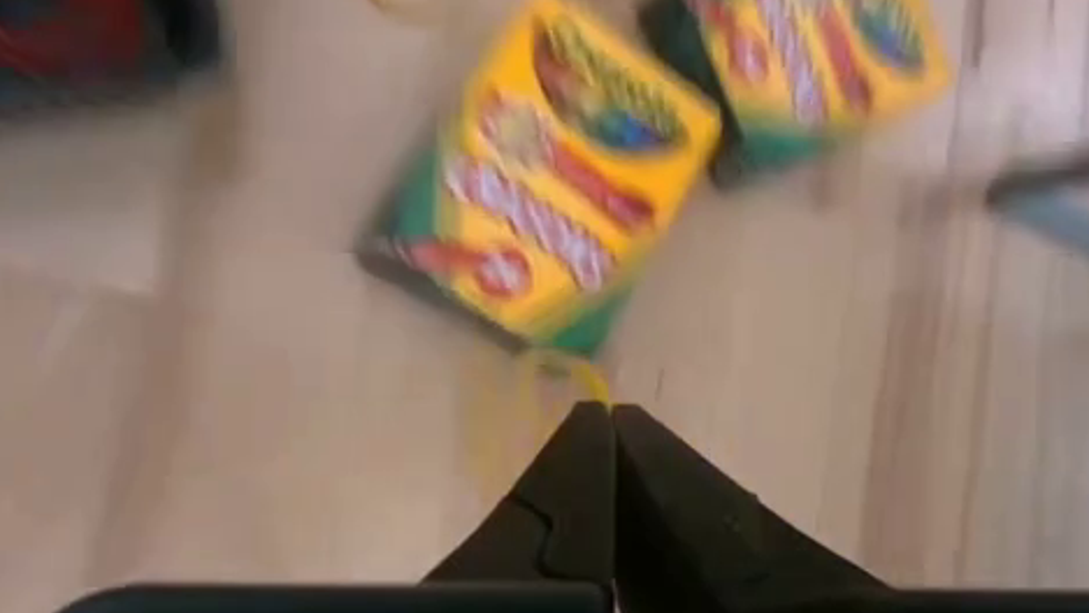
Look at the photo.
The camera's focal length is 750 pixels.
Operator: For a 6 inches opening, is the glossy cardboard crayon box located at column 530, row 210 narrow enough?
(A) Yes (B) No
Robot: A
Operator: From this vantage point, how far off is the glossy cardboard crayon box located at column 530, row 210?
(A) 9 inches (B) 2 inches (C) 4 inches
Robot: A
